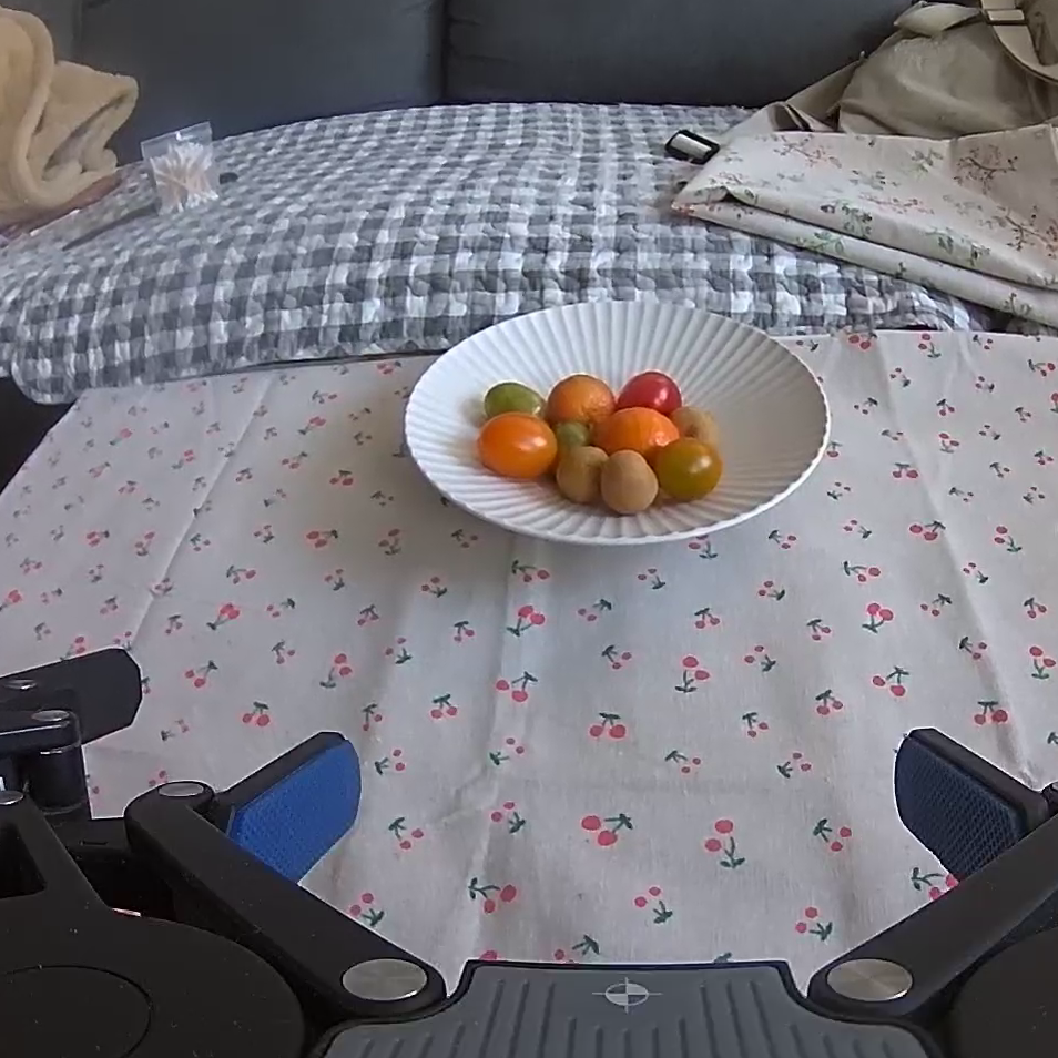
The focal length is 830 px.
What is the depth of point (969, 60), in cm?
67.5
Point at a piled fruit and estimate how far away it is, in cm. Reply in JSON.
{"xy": [637, 446], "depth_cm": 39.3}
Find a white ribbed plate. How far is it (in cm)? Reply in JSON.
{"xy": [766, 400], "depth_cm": 43.9}
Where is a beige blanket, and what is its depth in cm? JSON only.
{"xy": [8, 140], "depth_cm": 76.3}
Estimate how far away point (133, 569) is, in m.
0.40
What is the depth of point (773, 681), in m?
0.33
